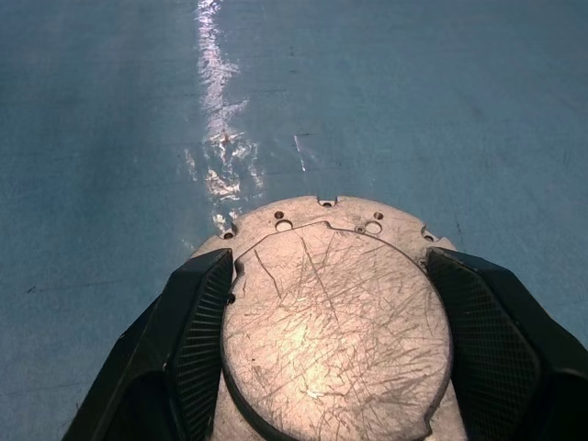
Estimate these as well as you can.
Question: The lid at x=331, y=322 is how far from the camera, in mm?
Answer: Approx. 86 mm.

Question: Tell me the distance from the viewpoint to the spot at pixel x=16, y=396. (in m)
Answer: Approx. 0.114 m.

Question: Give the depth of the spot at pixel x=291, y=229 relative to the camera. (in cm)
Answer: Approx. 10.5 cm.

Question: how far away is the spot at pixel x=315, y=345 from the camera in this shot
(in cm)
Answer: Approx. 8.3 cm.

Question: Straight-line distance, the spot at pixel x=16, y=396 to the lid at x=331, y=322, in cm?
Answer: Approx. 10.5 cm.

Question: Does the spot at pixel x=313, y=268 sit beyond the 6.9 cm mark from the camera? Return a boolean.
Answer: True

